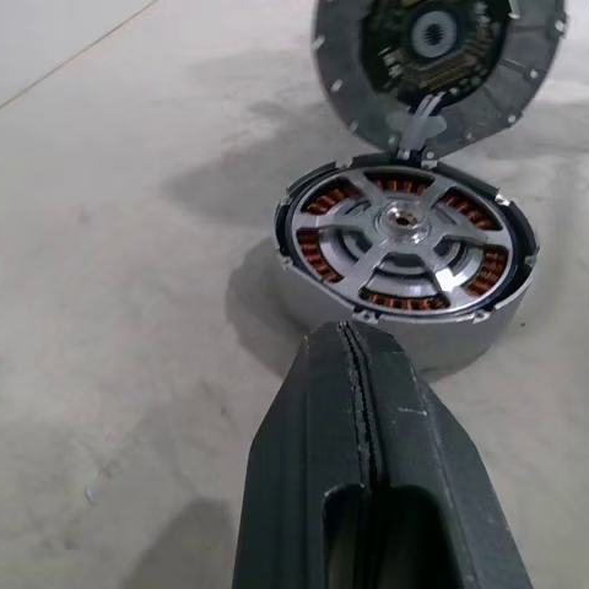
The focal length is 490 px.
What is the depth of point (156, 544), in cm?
11.4
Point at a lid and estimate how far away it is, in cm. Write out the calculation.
Pixel: (428, 76)
Endpoints: (322, 79), (542, 79)
Span in pixels = 542 - 322 = 220 px
Real span ≈ 7.5 cm
Distance = focal length * real span / span in pixels = 490 * 7.5 / 220 = 16.7 cm
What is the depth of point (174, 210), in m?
0.203
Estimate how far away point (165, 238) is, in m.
0.191
